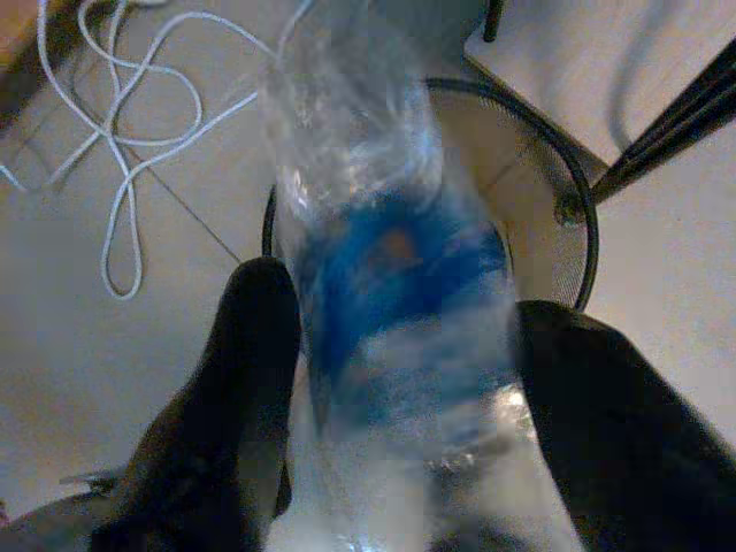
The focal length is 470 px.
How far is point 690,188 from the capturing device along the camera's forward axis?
526 mm

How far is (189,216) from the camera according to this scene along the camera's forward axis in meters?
0.639

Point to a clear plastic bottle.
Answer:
(391,300)

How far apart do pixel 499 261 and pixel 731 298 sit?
56.2 centimetres

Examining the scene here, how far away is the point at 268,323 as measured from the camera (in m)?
0.083

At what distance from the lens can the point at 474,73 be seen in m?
0.553

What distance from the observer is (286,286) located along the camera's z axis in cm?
9.3

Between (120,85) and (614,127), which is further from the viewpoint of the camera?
(120,85)

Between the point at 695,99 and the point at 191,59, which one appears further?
the point at 191,59

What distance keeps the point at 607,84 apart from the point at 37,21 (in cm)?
66.1

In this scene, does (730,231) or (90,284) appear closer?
(730,231)

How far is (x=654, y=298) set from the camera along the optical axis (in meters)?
0.531

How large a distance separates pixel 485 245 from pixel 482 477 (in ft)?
0.154

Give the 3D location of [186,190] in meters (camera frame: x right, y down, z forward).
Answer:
(-0.248, -0.112, 0.640)

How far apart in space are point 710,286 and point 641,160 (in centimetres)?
19.7

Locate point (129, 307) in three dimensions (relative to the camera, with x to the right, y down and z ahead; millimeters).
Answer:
(-334, 50, 651)

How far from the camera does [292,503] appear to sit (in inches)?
23.22

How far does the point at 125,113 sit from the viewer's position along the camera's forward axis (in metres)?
0.654
